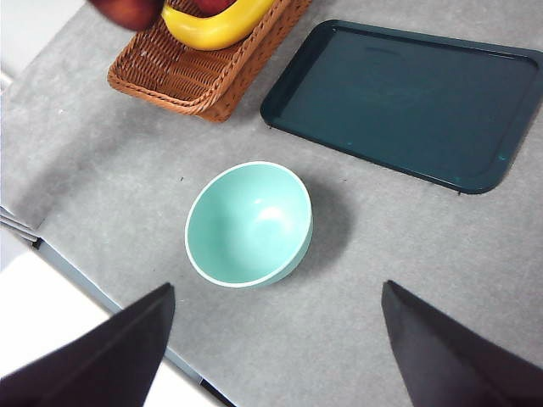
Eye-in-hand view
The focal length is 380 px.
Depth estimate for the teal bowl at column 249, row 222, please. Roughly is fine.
39 centimetres

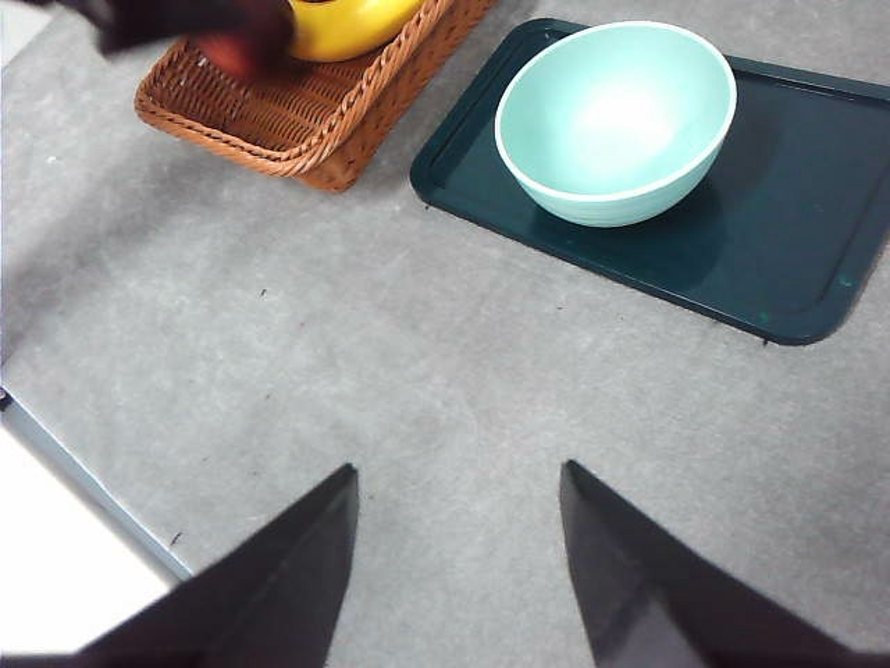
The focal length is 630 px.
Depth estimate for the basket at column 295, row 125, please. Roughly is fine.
47 centimetres

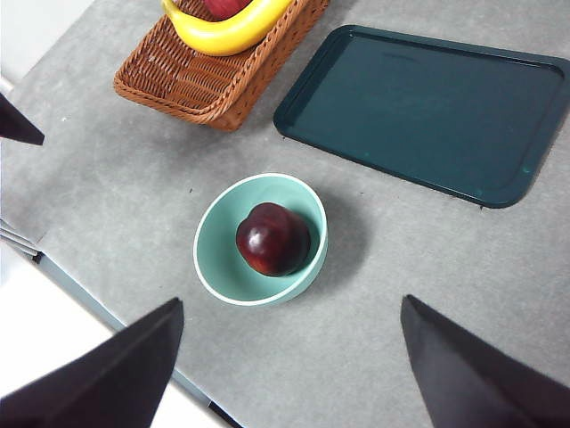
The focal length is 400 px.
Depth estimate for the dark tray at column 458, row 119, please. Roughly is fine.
38 centimetres

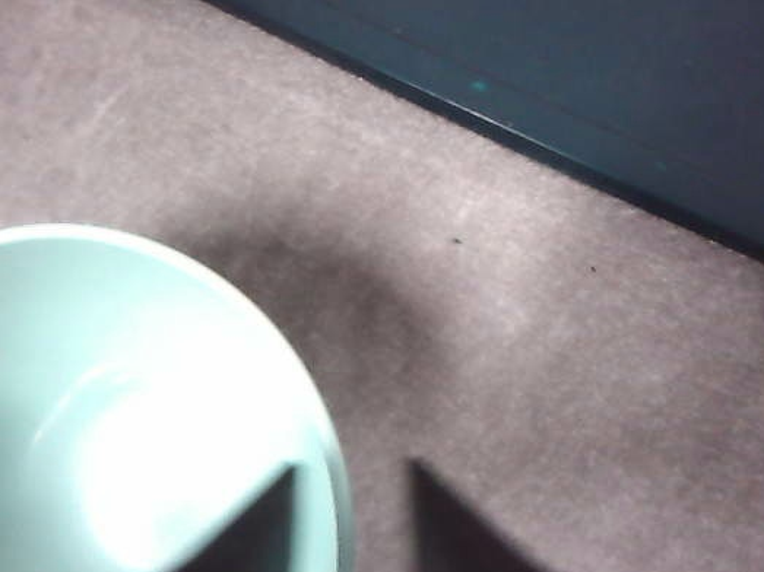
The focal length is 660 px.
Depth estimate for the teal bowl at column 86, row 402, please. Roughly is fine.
17 centimetres

